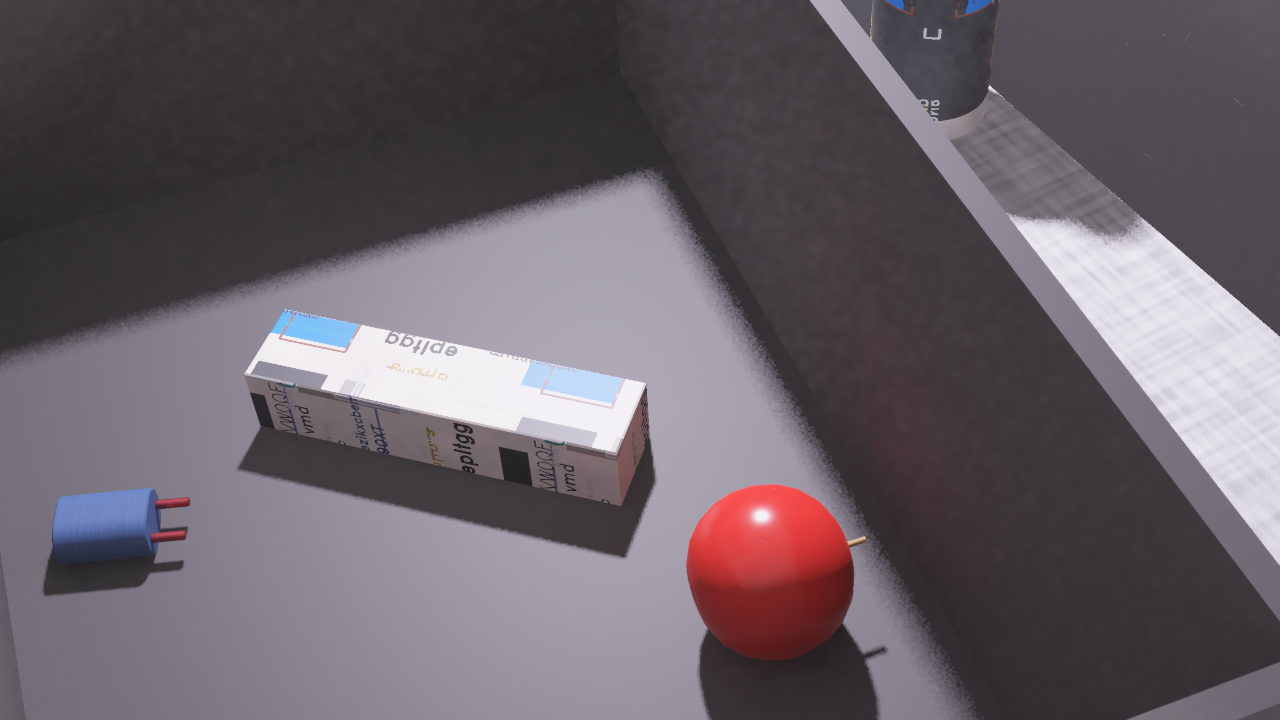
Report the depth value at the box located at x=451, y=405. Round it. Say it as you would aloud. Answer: seventy-nine centimetres
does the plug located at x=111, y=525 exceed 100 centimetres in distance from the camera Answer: nope
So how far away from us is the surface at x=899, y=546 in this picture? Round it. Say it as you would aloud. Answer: seventy-seven centimetres
